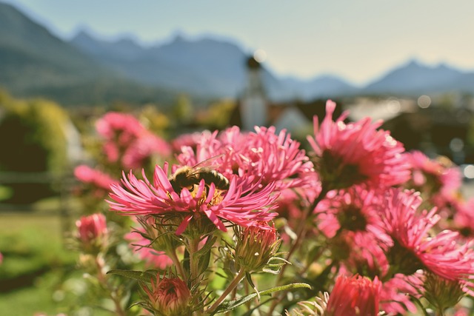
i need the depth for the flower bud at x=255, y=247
0.167 meters.

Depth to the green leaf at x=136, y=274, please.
Maybe 0.170 meters.

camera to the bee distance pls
0.178 meters or so.

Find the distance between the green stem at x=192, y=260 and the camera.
0.169 meters from the camera.

